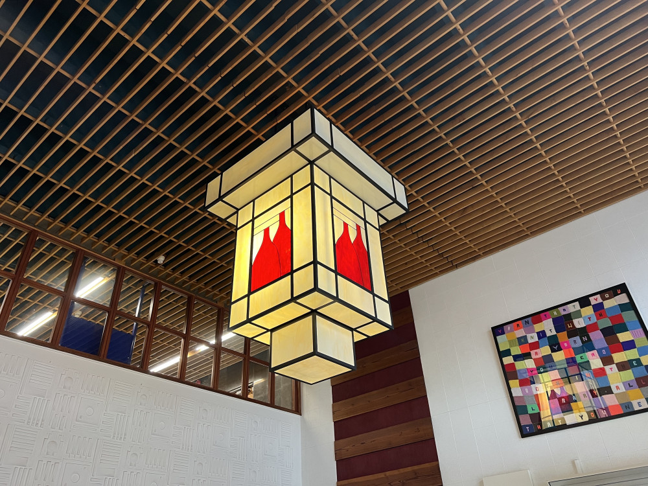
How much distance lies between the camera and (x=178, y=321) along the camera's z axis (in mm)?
5820

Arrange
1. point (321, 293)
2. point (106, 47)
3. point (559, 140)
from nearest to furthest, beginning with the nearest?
point (321, 293), point (106, 47), point (559, 140)

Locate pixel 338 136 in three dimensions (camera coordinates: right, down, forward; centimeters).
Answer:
(9, -66, 309)

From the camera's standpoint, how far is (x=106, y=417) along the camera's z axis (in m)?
4.29

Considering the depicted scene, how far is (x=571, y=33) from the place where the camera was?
10.6ft

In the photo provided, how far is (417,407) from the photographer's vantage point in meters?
5.16

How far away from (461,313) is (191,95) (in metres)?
3.45

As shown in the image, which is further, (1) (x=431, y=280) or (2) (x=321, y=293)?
(1) (x=431, y=280)

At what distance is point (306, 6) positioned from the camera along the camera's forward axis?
3143 millimetres

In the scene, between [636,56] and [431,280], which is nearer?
[636,56]

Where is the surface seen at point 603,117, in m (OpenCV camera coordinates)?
(2.17, -0.97, 3.86)

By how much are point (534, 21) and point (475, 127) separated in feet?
3.25

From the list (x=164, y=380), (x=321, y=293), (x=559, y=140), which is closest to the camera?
(x=321, y=293)

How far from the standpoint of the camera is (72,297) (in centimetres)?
468

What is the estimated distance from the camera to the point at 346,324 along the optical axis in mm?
2861

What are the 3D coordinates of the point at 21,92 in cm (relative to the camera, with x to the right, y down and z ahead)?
(-213, -106, 349)

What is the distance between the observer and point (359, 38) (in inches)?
125

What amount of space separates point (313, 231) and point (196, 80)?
1.51 metres

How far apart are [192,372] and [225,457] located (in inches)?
36.7

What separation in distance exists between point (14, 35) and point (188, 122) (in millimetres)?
1154

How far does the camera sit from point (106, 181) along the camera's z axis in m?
4.36

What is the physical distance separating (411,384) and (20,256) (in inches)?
159

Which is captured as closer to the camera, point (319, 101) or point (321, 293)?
point (321, 293)
